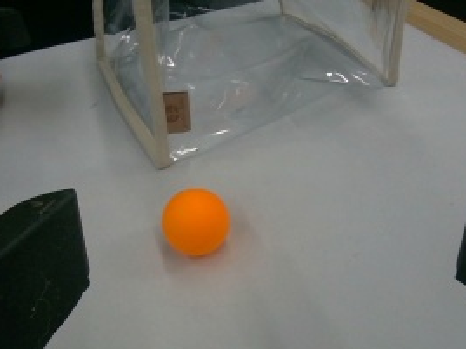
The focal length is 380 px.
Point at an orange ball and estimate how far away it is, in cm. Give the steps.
Position in the image: (195, 221)
Opposite edges: (162, 223), (228, 223)
Size in pixels = 228 - 162 = 66 px
Actual size ~ 3.8 cm
Distance from the camera = focal length * actual size / size in pixels = 380 * 3.8 / 66 = 21.9 cm
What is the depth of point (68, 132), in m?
0.33
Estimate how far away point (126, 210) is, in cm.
26.4
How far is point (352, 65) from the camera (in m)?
0.38
